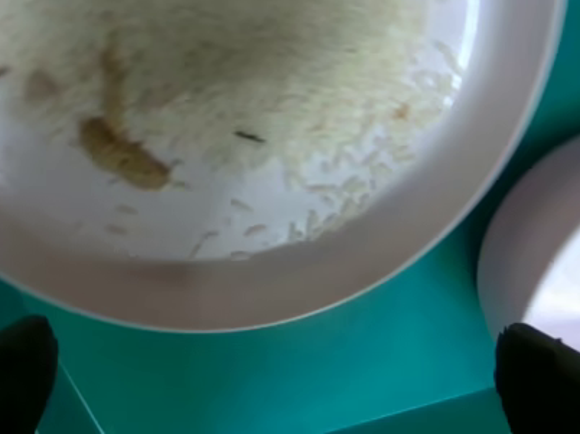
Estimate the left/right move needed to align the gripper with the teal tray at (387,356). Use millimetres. That's 44 millimetres right.
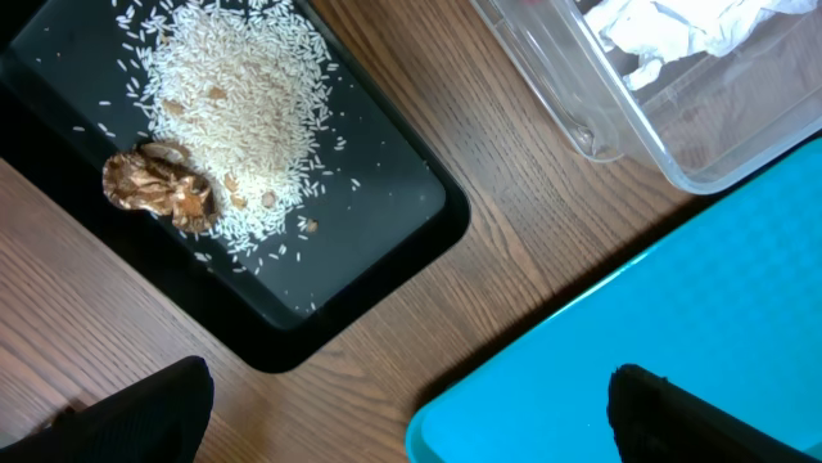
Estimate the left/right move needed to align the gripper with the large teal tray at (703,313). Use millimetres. That's 234 millimetres right.
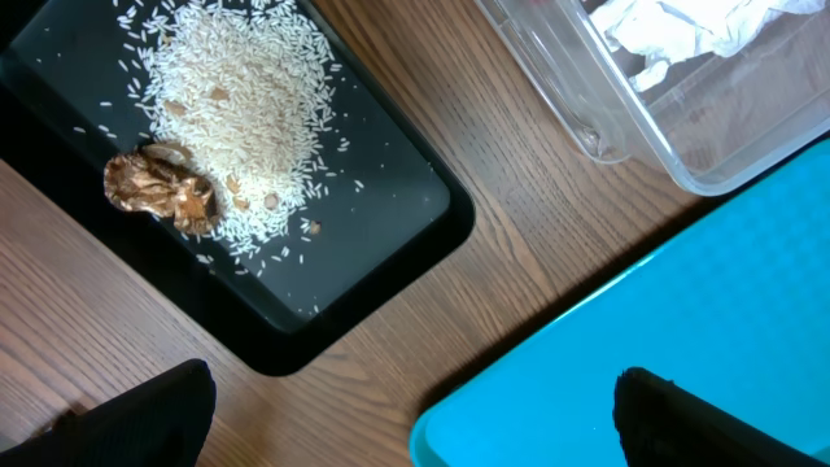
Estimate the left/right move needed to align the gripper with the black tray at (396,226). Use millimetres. That's 15 millimetres left.
